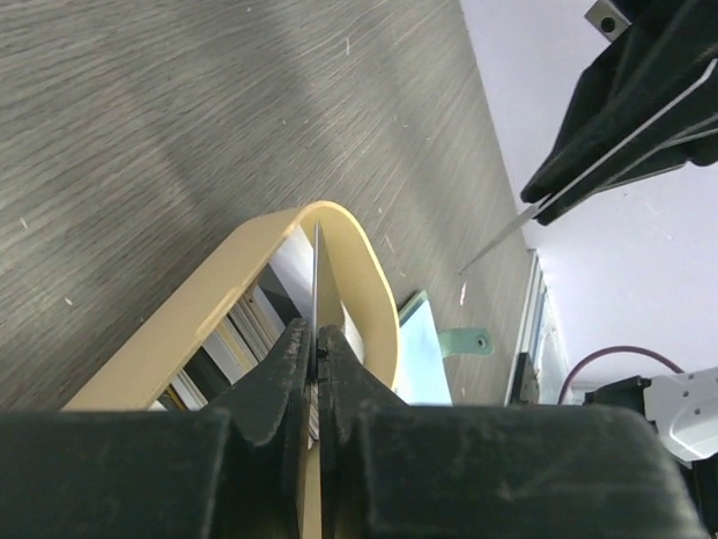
### From this vantage point, how far off is the spot at (308,43)?
1) 1282 millimeters 2) 140 millimeters 3) 293 millimeters 4) 613 millimeters
3) 293 millimeters

### At what distance from the camera does the spot at (372,425) appear?
1) 69 millimeters 2) 289 millimeters 3) 141 millimeters 4) 34 millimeters
4) 34 millimeters

### Tell me how far it is between the spot at (145,22) and the spot at (372,425).
1) 209 millimeters 2) 508 millimeters 3) 326 millimeters 4) 134 millimeters
1) 209 millimeters

### Relative to the camera, is the spot at (370,81) farther off than the spot at (97,196)?
1) Yes 2) No
1) Yes

### Range to the spot at (145,22)?
1) 191 millimeters 2) 331 millimeters
1) 191 millimeters

### Camera-to-spot at (109,31) range?
1) 94 millimeters 2) 176 millimeters 3) 50 millimeters 4) 331 millimeters
2) 176 millimeters

### So is the spot at (342,189) further from the camera than 480 millimeters, would you say?
1) No 2) Yes
1) No

### I need the actual distance from the spot at (370,81) to the spot at (308,43), not the on-screen one.
1) 78 millimeters 2) 138 millimeters 3) 246 millimeters
1) 78 millimeters

